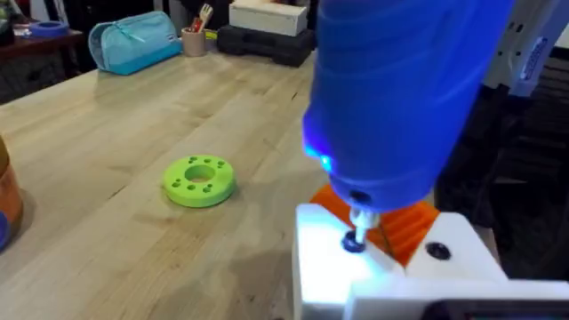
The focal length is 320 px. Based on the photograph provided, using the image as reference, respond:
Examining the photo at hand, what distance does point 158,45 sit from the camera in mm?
748

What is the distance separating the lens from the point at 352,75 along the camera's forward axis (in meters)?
0.102

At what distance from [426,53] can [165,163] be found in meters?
0.419

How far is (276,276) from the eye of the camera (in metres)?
0.323

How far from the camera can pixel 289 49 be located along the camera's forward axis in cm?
80.9

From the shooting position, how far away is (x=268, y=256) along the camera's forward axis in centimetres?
34.3

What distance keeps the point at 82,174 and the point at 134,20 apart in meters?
0.442

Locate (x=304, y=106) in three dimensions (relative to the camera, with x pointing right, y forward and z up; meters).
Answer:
(0.045, 0.650, 0.115)

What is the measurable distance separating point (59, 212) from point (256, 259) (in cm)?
23.0

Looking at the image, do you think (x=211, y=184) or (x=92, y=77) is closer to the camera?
(x=211, y=184)

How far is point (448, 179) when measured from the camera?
1.505 feet

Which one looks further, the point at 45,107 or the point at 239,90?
the point at 239,90

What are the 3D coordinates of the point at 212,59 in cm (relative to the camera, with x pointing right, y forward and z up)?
(-17.7, 82.2, 26.5)

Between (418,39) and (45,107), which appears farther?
(45,107)

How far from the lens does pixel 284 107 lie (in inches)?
25.11

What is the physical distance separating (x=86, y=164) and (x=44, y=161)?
0.056 m

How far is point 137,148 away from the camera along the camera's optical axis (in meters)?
0.479
